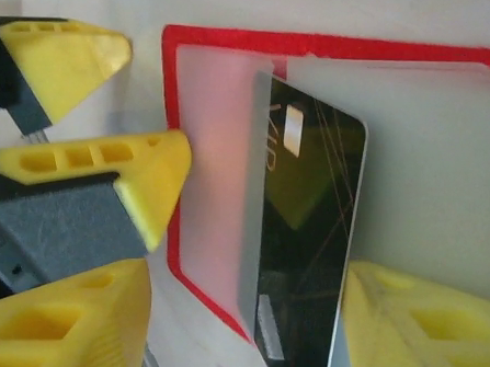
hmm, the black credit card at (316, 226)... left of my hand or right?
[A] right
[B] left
A

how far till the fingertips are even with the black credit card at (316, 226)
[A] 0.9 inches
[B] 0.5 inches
A

